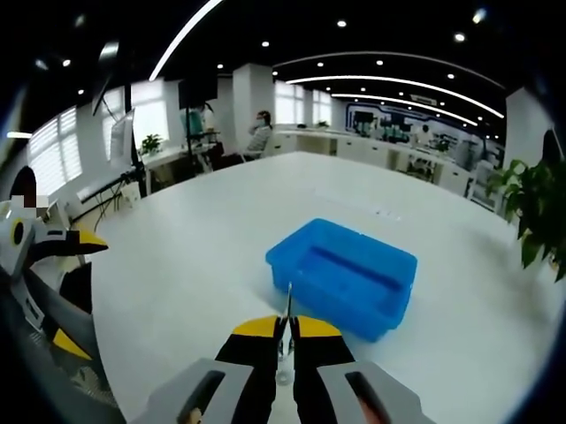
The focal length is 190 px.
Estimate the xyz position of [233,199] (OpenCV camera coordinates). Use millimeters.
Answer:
(-139, -72, 489)

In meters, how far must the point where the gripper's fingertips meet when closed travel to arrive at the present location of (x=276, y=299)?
0.104

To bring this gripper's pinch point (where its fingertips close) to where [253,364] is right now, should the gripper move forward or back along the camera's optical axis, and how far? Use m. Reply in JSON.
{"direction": "back", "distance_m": 0.067}

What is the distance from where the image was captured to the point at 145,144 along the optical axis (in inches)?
85.03

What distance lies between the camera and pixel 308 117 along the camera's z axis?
4962mm

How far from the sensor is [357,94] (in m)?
4.239

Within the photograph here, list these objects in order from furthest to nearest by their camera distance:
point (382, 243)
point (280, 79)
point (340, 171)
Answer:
point (280, 79) > point (340, 171) > point (382, 243)

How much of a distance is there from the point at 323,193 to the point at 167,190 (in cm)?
55.3

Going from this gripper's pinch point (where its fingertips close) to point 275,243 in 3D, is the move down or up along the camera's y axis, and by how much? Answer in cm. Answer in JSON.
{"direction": "up", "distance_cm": 3.1}

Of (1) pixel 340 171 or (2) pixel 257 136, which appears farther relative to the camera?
(2) pixel 257 136

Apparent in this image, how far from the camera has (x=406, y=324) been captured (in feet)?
0.575

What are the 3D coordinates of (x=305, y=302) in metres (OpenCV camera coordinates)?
(0.024, 0.092, 0.212)

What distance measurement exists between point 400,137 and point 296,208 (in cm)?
486.2

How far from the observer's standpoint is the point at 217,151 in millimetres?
2321

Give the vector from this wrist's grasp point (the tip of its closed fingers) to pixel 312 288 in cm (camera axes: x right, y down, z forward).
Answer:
(2.5, 0.5, 6.5)

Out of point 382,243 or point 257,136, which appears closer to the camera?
point 382,243

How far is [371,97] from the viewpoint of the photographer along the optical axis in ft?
13.211

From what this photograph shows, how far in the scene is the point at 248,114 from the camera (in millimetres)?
3395

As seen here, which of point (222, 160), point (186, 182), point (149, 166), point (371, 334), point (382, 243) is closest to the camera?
point (371, 334)

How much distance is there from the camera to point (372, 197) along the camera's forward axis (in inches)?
19.84

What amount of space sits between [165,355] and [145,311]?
0.079 metres

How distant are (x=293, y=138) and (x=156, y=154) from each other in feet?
7.425

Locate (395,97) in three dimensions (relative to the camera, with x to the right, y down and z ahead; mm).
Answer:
(3055, -3560, 3592)

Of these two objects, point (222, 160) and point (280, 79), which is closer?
point (222, 160)

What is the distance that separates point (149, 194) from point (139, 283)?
1884 millimetres

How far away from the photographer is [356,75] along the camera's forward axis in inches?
123.08

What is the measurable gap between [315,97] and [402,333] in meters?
6.078
